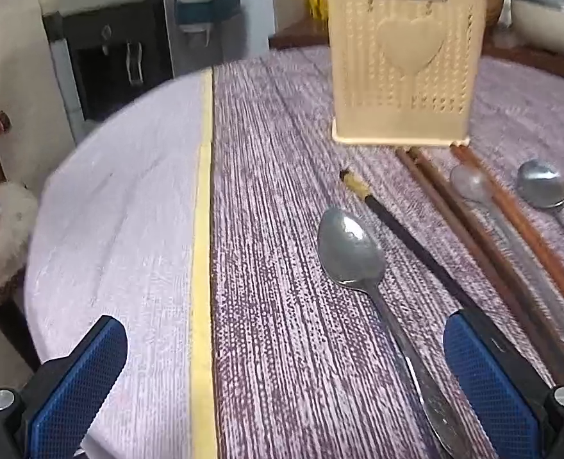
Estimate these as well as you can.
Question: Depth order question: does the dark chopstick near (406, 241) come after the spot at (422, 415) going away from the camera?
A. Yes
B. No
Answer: A. Yes

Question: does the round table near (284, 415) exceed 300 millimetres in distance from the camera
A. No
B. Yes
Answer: A. No

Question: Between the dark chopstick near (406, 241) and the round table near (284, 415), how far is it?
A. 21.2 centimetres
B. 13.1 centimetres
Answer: B. 13.1 centimetres

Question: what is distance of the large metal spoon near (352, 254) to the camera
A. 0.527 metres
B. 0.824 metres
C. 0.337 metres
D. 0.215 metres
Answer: D. 0.215 metres

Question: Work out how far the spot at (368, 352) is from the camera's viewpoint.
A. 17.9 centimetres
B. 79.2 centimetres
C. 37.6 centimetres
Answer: A. 17.9 centimetres

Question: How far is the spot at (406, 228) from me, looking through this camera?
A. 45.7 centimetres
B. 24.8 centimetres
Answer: B. 24.8 centimetres

